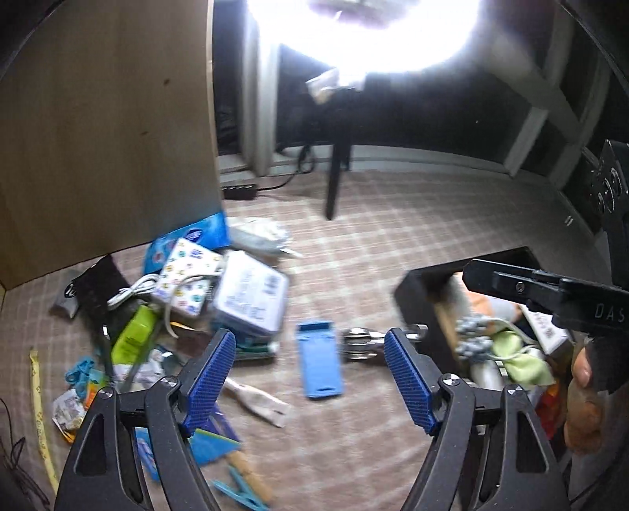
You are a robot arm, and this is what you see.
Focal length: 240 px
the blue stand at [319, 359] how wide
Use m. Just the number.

0.039

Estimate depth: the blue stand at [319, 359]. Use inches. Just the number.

8.8

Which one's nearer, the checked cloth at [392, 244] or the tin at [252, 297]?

tin

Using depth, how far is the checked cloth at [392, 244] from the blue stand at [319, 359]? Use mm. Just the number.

195

